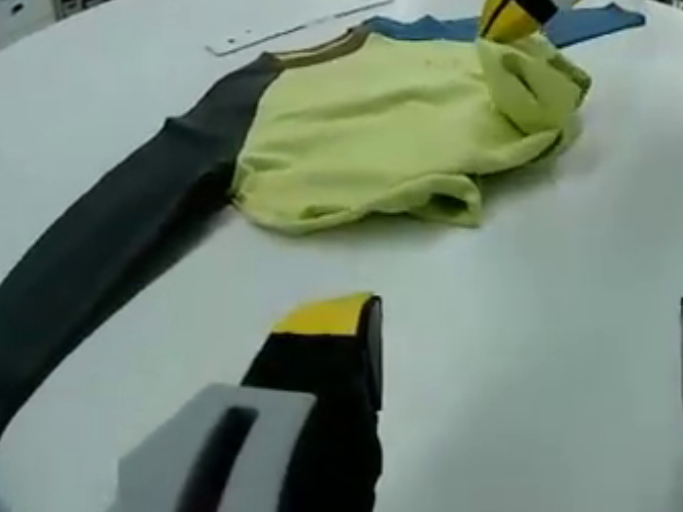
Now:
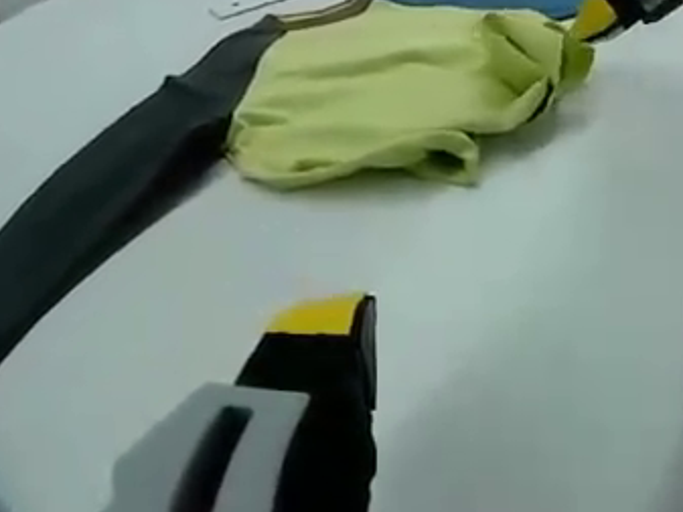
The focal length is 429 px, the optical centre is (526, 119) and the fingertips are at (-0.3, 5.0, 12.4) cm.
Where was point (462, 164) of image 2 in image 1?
[465, 207]
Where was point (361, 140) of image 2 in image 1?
[366, 185]
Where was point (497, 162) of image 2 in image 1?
[500, 202]
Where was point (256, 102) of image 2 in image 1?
[258, 145]
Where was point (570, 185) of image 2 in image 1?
[571, 220]
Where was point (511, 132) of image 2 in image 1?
[512, 170]
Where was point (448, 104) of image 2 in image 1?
[449, 145]
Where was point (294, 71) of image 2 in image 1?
[295, 113]
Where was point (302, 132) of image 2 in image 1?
[307, 177]
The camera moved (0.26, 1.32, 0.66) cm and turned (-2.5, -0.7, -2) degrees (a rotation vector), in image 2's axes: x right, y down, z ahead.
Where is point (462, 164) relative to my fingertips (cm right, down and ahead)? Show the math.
Same point in image 1: (465, 207)
Lens distortion: too large to triangulate
Depth by eye ≈ 25.1 cm
Right of the camera = (x - centre x) * depth / focal length = (462 - 526) * 25.1 / 429 = -3.7 cm
Down from the camera = (y - centre y) * depth / focal length = (164 - 119) * 25.1 / 429 = 2.6 cm
From the fingertips = (right, down, depth) - fingertips = (-3.7, 2.6, 25.1) - (-0.3, 5.0, 12.4) = (-3.4, -2.4, 12.7) cm
Between the fingers? no
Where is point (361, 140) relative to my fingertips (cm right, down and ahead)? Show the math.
Same point in image 1: (366, 185)
Lens distortion: too large to triangulate
Depth by eye ≈ 24.3 cm
Right of the camera ≈ -9.9 cm
Down from the camera ≈ 1.3 cm
From the fingertips = (right, down, depth) - fingertips = (-9.9, 1.3, 24.3) - (-0.3, 5.0, 12.4) = (-9.6, -3.7, 11.9) cm
Between the fingers? no
